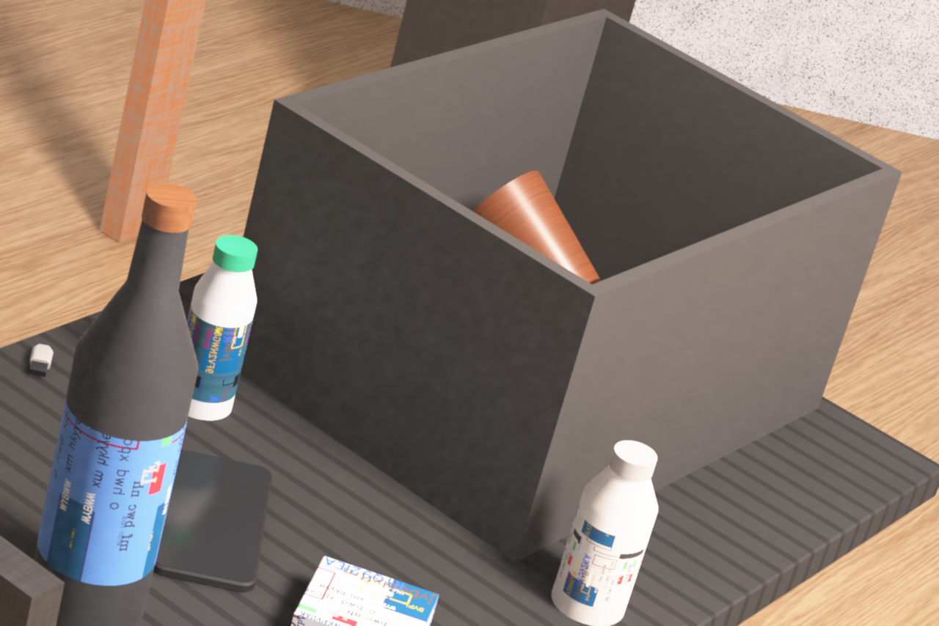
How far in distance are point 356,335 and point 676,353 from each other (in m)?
0.23

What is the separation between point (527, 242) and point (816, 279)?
0.23 metres

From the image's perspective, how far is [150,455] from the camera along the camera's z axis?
1.67 metres

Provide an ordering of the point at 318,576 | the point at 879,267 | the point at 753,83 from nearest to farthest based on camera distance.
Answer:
the point at 318,576
the point at 879,267
the point at 753,83

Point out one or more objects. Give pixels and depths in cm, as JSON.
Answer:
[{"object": "phone", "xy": [214, 523], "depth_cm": 186.0}]

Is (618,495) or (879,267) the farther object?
(879,267)

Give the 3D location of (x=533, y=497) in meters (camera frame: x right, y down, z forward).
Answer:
(0.044, 0.128, 1.894)

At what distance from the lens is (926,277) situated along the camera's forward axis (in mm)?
4214

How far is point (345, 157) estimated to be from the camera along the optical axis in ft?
6.32

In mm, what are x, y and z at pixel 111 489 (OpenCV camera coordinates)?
(-219, 108, 1679)

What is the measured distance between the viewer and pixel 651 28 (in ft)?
15.09

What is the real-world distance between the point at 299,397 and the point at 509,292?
230mm

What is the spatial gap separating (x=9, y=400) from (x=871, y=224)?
26.50 inches

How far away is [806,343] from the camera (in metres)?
2.13

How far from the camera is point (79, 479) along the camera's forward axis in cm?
168.2

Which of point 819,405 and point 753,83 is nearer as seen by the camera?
point 819,405

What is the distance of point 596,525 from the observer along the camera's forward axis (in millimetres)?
1842

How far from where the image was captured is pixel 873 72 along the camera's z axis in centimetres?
463.2
